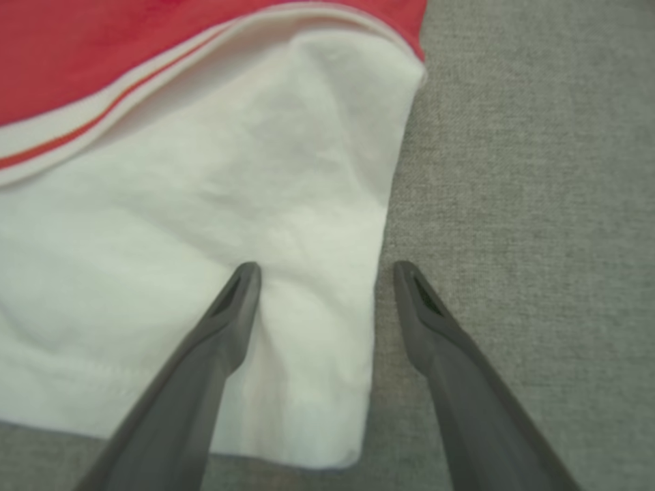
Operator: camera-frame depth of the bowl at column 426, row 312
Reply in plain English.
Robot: This image doesn't seem to have a bowl in it.
